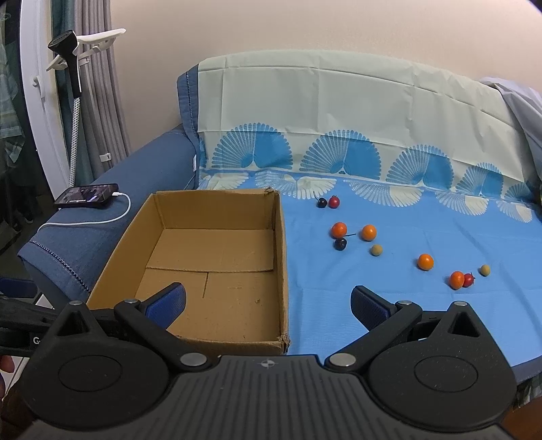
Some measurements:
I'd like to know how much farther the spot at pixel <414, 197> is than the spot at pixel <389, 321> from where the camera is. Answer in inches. About 25.6 inches further away.
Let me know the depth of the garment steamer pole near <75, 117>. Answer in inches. 25.1 inches or so.
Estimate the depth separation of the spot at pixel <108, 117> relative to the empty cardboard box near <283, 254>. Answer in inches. It's 20.4 inches farther away.
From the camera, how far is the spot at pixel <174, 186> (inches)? 26.9 inches or so.
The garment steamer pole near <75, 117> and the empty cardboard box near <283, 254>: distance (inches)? I'd say 33.9 inches.
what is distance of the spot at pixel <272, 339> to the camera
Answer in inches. I'd estimate 14.1 inches.
